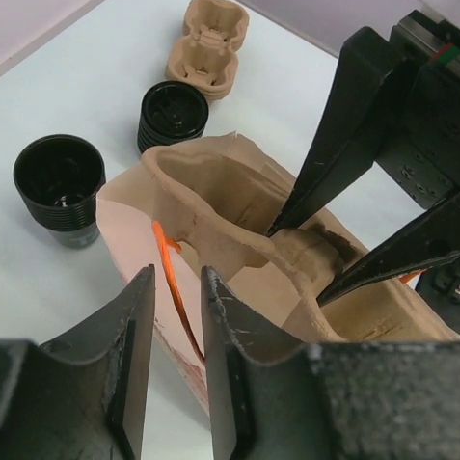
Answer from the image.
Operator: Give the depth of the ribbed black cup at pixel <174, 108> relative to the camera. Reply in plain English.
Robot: About 20.6 inches from the camera.
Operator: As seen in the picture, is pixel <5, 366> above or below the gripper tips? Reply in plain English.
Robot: In the picture, pixel <5, 366> is below the gripper tips.
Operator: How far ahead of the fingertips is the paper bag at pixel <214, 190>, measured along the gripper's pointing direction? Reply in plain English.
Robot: Approximately 4.3 inches.
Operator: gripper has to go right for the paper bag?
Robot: yes
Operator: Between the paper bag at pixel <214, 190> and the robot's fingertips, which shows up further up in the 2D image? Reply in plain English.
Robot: The paper bag at pixel <214, 190> is further up in the 2D image.
